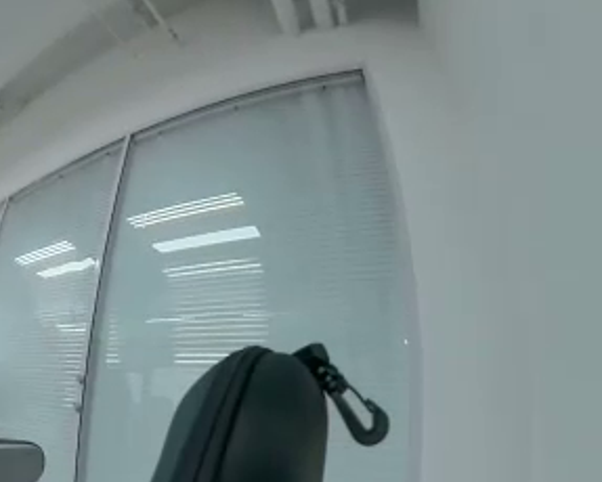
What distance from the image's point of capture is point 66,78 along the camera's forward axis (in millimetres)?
1937

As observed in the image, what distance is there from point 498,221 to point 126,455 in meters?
1.269

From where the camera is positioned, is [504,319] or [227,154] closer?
[504,319]

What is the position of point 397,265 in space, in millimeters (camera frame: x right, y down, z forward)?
(254, 56, 865)

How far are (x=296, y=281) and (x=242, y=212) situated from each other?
1.060ft

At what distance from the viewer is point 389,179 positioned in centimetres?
100.8

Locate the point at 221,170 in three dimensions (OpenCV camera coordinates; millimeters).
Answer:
(-283, -268, 1194)

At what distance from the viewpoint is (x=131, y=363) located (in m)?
0.873

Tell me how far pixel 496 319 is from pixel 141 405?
3.320 feet

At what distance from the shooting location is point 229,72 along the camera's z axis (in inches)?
57.72

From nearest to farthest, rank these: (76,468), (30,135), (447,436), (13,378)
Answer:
(447,436) → (76,468) → (13,378) → (30,135)

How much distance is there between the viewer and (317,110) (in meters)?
1.238

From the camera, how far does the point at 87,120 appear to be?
160.0 centimetres

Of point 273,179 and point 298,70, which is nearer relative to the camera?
point 273,179

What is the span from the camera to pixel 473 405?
2.133 feet

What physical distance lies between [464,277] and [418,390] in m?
0.304

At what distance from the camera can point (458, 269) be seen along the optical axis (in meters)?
0.818

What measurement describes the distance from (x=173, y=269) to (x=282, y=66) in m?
0.999

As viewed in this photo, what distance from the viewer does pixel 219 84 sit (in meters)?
1.436

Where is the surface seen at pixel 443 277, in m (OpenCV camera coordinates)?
(0.360, 0.077, 0.814)

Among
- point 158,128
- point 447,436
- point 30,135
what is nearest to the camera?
point 447,436

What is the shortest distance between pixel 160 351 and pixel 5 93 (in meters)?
2.468

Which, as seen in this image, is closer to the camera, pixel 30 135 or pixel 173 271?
pixel 173 271
